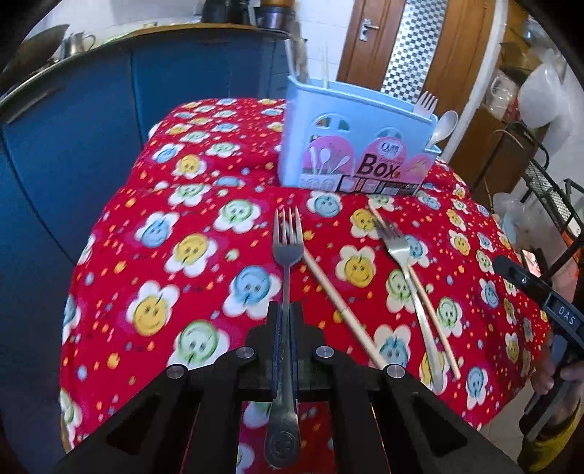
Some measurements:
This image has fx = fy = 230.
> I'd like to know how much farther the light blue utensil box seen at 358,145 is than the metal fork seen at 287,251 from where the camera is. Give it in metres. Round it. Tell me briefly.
0.03 m farther.
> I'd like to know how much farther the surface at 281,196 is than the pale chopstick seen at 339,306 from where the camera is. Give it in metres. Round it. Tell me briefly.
0.06 m farther.
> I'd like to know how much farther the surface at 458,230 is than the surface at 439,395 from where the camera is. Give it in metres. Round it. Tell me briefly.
0.12 m farther.
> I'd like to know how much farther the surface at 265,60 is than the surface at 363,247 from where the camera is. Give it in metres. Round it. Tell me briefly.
0.66 m farther.
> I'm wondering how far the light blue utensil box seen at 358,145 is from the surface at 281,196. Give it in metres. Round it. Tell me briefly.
Roughly 0.09 m.
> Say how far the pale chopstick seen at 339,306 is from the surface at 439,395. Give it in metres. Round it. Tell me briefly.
Approximately 0.11 m.
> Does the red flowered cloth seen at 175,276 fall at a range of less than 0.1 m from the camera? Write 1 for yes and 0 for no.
0
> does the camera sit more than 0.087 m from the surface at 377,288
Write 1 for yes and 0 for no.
1
